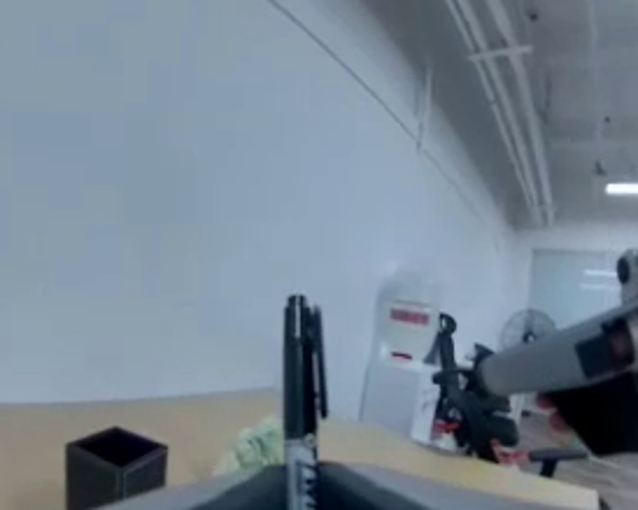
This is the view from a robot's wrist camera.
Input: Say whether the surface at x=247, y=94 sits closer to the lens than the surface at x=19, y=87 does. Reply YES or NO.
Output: NO
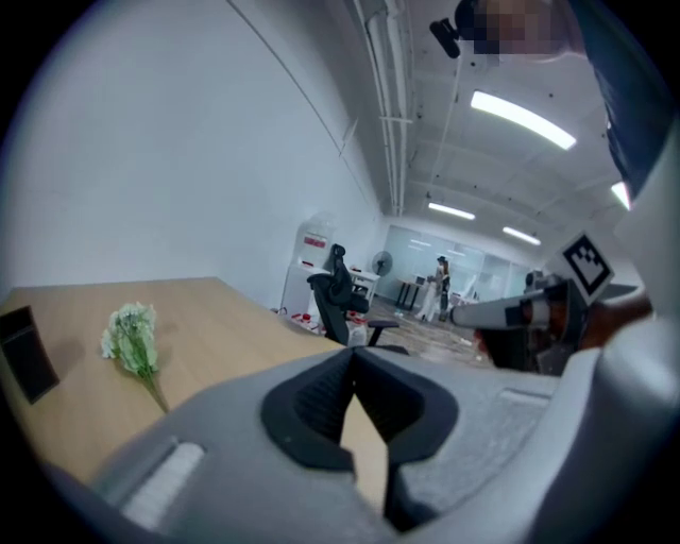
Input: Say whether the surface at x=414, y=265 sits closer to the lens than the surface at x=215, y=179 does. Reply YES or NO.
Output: NO
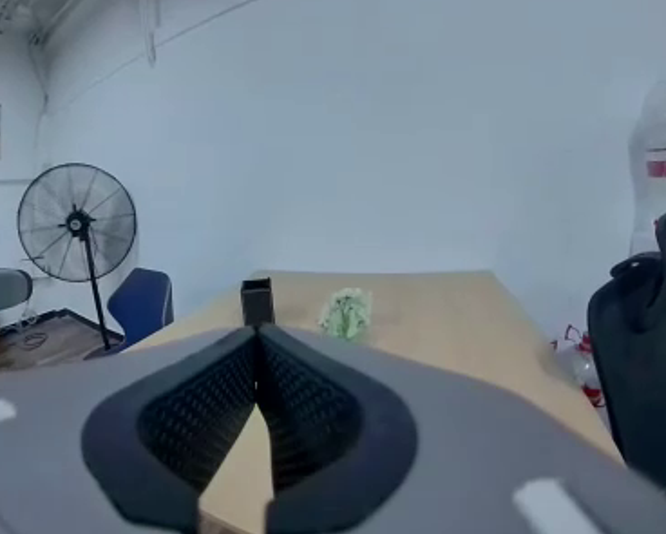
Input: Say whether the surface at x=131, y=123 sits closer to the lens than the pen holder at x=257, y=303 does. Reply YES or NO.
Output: NO
